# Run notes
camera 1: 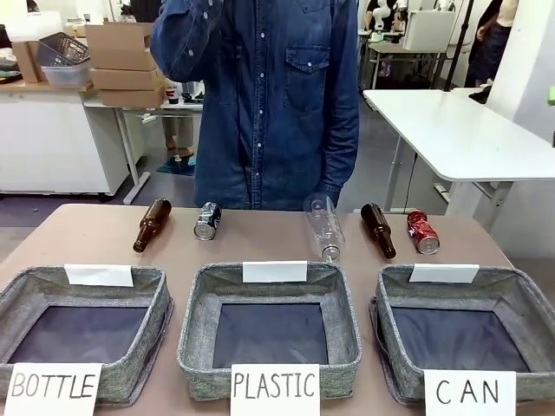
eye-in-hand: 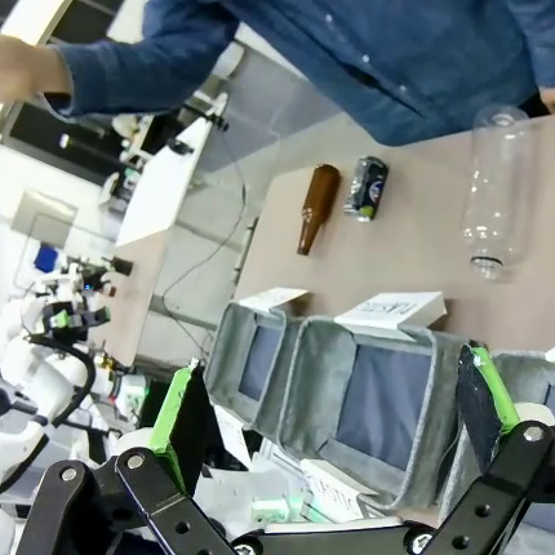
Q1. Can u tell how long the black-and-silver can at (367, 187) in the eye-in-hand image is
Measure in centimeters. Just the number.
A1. 11

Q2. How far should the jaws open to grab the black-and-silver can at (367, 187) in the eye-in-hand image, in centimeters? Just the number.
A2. 6

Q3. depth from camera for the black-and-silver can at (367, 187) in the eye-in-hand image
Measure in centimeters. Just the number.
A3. 83

